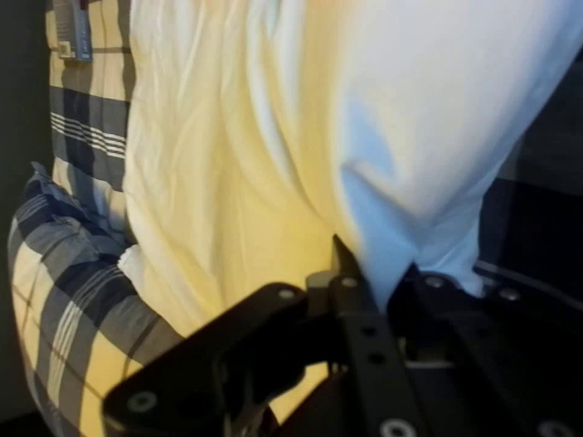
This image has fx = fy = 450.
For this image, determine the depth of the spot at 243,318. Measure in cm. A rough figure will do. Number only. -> 11
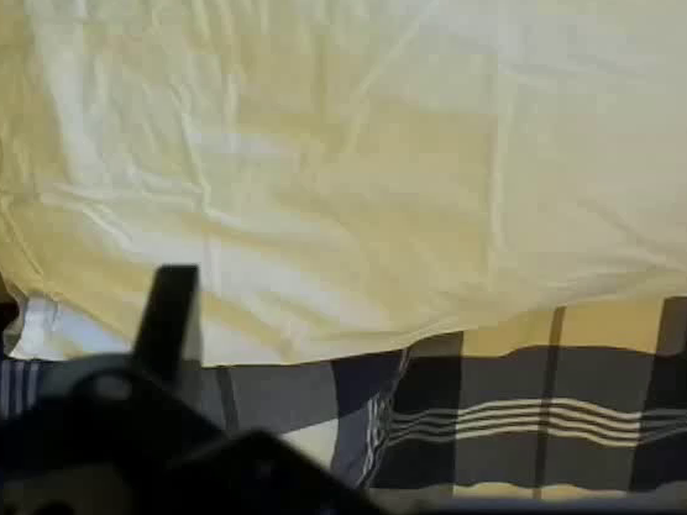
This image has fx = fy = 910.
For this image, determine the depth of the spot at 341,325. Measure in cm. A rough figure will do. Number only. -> 65
